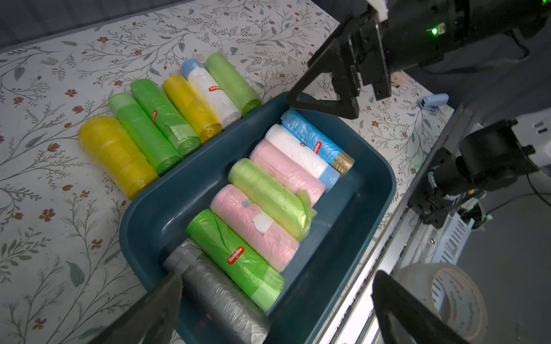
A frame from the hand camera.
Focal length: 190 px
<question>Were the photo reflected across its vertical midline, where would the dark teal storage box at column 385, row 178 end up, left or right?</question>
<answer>left</answer>
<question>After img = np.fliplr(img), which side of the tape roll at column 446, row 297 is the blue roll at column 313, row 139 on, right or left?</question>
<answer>right</answer>
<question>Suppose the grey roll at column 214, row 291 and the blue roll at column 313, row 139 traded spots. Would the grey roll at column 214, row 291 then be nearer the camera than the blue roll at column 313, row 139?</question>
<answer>no</answer>
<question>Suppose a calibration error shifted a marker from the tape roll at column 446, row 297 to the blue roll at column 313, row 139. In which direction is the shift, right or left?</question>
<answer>left</answer>
